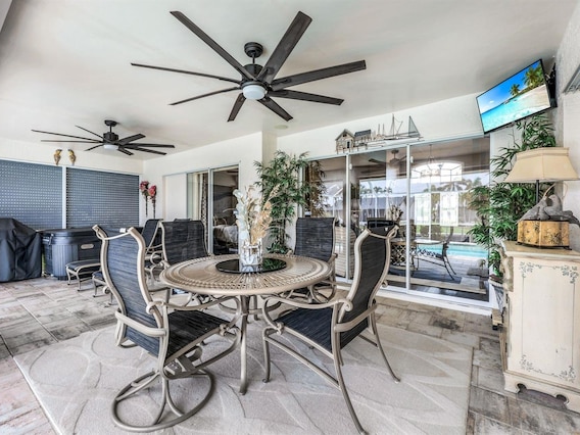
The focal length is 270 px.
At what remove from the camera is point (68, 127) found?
471cm

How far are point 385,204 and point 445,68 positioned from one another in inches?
85.2

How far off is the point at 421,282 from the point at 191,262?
367 cm

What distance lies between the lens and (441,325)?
301cm

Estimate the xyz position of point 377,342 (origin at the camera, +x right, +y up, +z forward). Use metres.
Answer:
(0.64, -0.93, 2.03)

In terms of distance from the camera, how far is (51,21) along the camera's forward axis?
2.14 metres

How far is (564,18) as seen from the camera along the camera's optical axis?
85.8 inches

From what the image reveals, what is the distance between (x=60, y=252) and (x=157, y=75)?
13.3ft

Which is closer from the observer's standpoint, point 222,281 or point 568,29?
point 222,281

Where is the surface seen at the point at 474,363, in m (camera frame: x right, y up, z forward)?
(1.49, -1.18, 2.24)

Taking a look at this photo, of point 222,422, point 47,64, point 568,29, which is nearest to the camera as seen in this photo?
point 222,422

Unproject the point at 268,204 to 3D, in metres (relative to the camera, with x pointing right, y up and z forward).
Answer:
(-0.18, 0.10, 2.22)

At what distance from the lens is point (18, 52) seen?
8.28 feet

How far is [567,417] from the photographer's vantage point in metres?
1.66

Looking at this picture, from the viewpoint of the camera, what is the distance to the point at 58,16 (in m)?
2.09

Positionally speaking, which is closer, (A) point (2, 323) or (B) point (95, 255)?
(A) point (2, 323)

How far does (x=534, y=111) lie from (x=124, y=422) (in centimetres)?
406

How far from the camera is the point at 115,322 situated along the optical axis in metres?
3.04

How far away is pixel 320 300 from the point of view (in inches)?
98.4

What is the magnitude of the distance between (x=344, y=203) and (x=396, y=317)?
2184 mm

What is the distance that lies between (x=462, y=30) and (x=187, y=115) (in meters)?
3.61

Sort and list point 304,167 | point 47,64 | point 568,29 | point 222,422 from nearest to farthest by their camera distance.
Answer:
point 222,422
point 568,29
point 47,64
point 304,167

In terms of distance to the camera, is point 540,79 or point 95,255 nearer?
point 540,79
